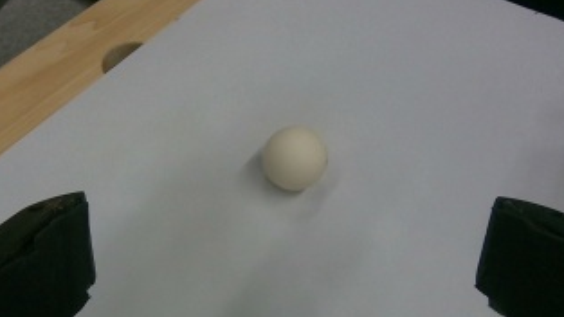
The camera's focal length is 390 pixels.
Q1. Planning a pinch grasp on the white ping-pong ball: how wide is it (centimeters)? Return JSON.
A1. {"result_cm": 3.9}

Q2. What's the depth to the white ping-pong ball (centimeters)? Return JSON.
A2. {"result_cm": 23.0}

